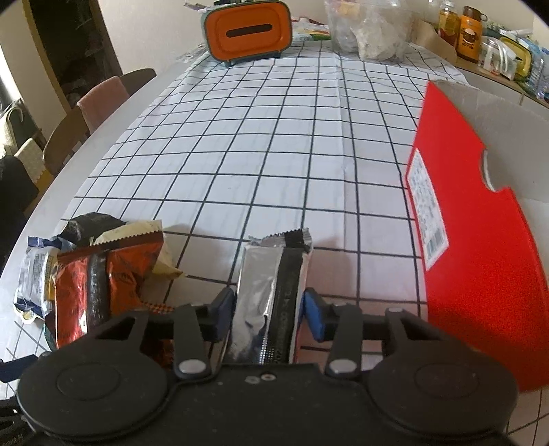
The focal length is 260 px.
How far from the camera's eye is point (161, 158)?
302mm

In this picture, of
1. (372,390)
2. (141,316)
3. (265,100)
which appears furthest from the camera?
(265,100)

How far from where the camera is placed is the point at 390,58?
44.3 cm

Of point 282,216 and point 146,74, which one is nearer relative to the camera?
point 282,216

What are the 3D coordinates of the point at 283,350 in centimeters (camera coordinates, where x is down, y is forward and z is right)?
(5.8, 11.6, 0.7)

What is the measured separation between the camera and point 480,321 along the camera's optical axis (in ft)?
0.295

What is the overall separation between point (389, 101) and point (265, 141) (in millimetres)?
223

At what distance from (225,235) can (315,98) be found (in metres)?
0.267

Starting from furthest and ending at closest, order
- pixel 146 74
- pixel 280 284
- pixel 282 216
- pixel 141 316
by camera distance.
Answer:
pixel 146 74, pixel 282 216, pixel 280 284, pixel 141 316

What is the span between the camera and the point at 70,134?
482 millimetres

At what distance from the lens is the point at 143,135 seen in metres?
0.349

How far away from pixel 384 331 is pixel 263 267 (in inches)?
2.96

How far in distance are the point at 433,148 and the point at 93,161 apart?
18.12 inches

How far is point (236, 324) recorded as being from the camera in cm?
12.5

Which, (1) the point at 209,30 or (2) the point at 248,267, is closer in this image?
(2) the point at 248,267

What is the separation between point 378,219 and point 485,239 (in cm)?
11.9

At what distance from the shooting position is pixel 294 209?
0.748ft

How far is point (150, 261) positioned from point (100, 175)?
24.9 centimetres

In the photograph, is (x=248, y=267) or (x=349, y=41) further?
(x=349, y=41)

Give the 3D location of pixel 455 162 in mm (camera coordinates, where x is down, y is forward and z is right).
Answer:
(-45, 126, 117)

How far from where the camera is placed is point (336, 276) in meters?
0.186

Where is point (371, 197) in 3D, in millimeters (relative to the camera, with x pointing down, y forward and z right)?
(-34, 226, 95)

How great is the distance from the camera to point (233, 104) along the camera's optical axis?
1.198 feet
